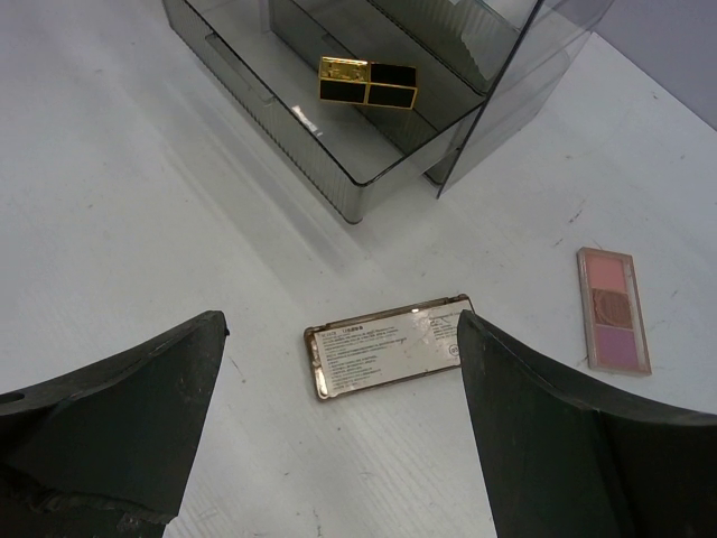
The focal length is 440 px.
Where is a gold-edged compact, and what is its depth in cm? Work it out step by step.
Pixel: (387, 345)
Opposite edges: (384, 311), (401, 379)
Apparent size = √((401 − 384)² + (379 − 311)²) = 70 px
True size ≈ 5.0 cm
Depth = focal length × true size ÷ apparent size = 440 × 5.0 ÷ 70 = 31.4 cm
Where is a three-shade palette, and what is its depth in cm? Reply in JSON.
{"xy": [613, 309], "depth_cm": 35.5}
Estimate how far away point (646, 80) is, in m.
0.493
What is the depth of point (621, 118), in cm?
46.1
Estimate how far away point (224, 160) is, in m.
0.371
